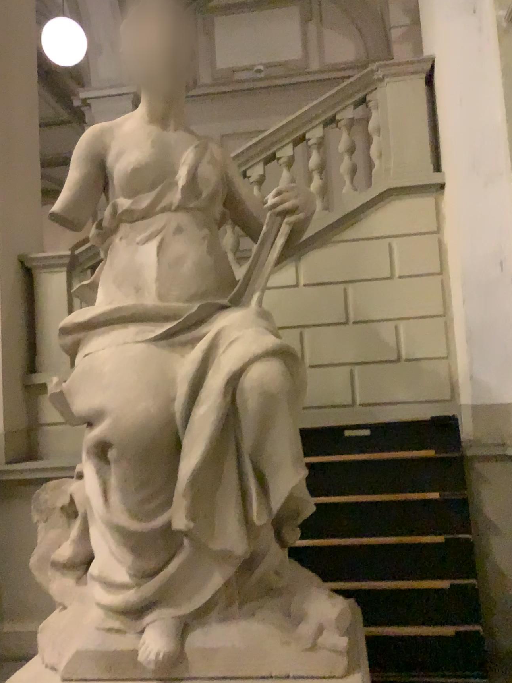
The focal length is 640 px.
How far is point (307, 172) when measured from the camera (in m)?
4.85

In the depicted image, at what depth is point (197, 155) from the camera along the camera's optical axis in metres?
3.21

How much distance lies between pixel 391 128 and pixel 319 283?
1277 millimetres

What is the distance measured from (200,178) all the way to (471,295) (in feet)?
6.79

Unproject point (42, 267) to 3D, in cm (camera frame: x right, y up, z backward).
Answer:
(-164, 56, -488)

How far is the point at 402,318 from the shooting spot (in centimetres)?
452

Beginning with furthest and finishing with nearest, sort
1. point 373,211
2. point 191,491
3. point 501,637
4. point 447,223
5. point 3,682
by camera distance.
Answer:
1. point 373,211
2. point 447,223
3. point 501,637
4. point 3,682
5. point 191,491

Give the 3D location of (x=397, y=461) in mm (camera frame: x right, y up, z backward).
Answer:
(877, -749, -3942)

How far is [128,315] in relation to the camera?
9.49 ft

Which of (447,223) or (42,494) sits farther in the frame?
(447,223)

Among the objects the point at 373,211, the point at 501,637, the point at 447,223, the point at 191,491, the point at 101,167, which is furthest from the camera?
the point at 373,211

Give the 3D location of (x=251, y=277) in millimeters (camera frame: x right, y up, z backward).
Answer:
(-23, 296, -2928)

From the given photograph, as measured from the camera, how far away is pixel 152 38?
3.13m

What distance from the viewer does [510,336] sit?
4.07 m

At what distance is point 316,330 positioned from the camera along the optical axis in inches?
181

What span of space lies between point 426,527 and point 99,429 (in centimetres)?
221

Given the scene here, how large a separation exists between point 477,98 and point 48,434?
12.6 ft

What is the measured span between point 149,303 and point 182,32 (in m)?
1.37

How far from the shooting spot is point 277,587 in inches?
112

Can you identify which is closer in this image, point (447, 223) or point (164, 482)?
point (164, 482)

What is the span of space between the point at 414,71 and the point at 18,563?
14.7ft

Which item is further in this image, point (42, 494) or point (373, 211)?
point (373, 211)

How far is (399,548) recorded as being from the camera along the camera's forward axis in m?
3.85
